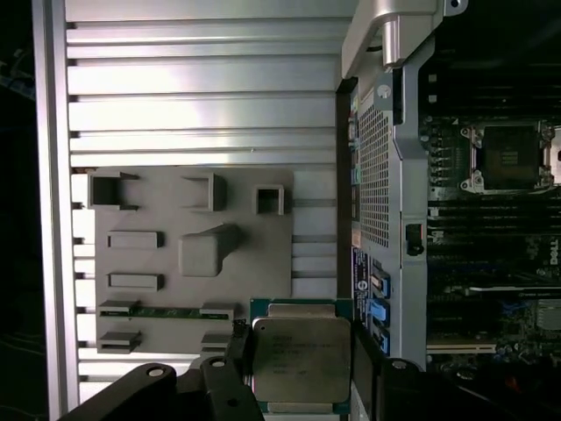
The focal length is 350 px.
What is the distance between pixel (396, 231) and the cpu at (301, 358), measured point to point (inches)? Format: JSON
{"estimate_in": 4.4}
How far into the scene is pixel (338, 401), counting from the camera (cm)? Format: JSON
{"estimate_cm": 15.0}
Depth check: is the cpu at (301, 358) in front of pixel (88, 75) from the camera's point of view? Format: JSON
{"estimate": true}
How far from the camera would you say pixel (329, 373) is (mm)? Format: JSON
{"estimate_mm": 149}
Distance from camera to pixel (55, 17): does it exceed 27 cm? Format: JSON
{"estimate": true}
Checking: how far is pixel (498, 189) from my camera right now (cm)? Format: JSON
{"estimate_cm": 35.9}
